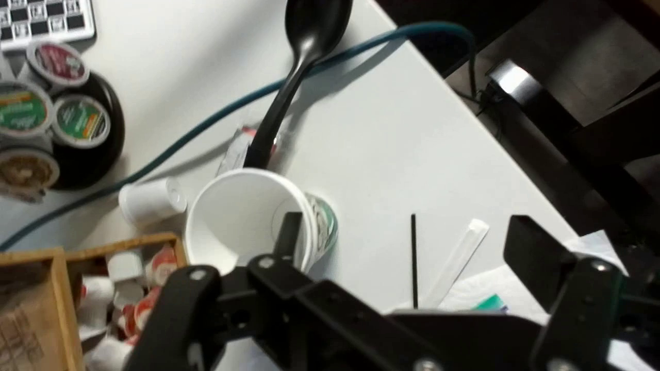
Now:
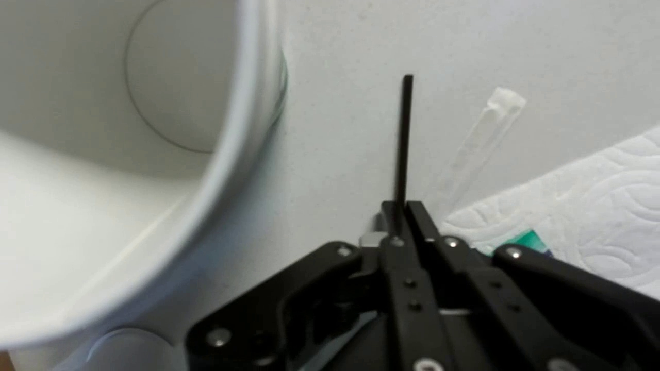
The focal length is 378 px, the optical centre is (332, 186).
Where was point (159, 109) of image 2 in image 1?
hidden
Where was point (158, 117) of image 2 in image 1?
hidden
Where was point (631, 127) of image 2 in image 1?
hidden
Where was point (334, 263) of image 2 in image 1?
on the gripper
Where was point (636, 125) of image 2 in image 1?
hidden
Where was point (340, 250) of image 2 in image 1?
on the gripper
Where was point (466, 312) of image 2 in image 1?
on the gripper
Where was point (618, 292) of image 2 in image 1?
on the gripper
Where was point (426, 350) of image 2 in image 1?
on the gripper
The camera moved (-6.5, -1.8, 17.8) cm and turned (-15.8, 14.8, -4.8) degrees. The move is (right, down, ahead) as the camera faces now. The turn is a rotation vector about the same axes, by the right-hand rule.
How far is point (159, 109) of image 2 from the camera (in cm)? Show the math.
Match in image 1: hidden, so can't triangulate
Depth by eye ~ 15.4 cm
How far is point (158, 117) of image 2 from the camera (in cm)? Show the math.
Match in image 1: hidden, so can't triangulate
Depth by eye ~ 15.4 cm
